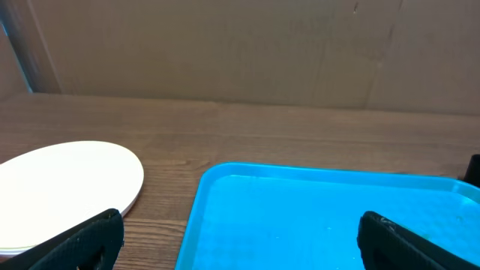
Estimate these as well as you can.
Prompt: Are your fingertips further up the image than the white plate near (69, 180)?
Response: no

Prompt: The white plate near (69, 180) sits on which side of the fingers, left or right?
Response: left

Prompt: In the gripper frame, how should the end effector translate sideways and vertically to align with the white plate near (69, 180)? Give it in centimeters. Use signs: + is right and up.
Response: -24, -13

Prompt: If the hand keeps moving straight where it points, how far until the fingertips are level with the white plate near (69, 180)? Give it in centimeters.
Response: 20

